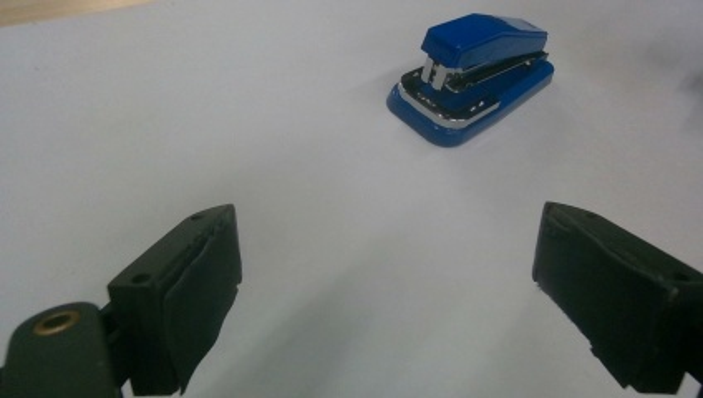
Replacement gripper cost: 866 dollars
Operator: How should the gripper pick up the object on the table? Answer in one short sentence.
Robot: Grip it gently across its narrow sides, without pressing down on the top.
Operator: 30cm — is the stapler seen at (470, 77) closer than that to the camera? Yes or no?
Robot: Yes.
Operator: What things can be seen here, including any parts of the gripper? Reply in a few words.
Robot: A blue stapler, dark gripper fingers, a white surface
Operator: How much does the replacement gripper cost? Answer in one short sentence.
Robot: The replacement gripper costs 866 dollars.
Operator: What's the distance to the point at (7, 219) from the camera position? Use cm.
Robot: 16
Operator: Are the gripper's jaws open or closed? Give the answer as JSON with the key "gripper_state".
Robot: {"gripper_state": "open"}
